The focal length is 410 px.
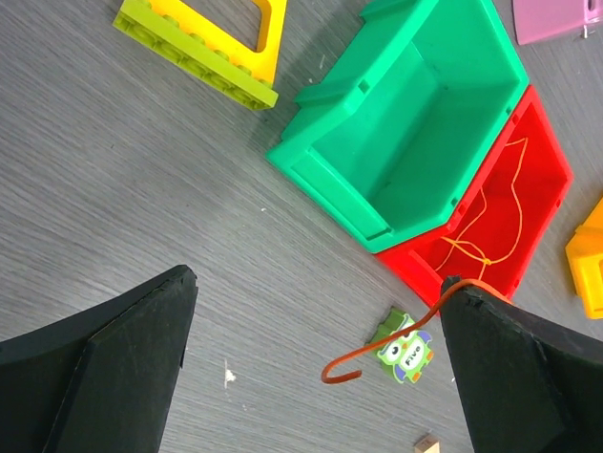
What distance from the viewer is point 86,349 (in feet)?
0.268

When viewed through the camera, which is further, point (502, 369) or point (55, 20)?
point (55, 20)

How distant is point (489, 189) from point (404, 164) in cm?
12.8

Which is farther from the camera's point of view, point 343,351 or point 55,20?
point 343,351

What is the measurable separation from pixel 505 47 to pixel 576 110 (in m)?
0.292

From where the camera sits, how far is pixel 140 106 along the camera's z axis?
0.828 ft

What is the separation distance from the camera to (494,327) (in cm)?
9.7

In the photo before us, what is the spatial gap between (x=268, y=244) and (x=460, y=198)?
0.480 feet

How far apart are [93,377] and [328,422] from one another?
12.97 inches

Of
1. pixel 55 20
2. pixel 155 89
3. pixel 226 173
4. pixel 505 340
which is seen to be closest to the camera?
pixel 505 340

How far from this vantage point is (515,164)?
0.386 m

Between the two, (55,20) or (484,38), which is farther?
(484,38)

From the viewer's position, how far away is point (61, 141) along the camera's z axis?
23.5cm

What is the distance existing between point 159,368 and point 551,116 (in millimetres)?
524

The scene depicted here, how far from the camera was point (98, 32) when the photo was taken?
235 mm

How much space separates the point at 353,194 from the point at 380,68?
84 millimetres

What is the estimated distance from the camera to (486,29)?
11.33 inches

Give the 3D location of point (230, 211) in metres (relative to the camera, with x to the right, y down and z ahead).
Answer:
(-0.049, -0.010, 0.292)

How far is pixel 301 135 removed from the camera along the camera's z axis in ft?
0.827

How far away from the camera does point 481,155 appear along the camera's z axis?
0.985 ft

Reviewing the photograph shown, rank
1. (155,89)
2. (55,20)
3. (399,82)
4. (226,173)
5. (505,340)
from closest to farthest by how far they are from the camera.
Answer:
(505,340) → (55,20) → (155,89) → (226,173) → (399,82)

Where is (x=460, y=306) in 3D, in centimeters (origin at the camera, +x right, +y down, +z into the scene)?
(4.8, 2.4, 12.0)

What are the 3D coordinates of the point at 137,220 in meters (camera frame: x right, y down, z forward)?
(-0.101, -0.004, 0.262)
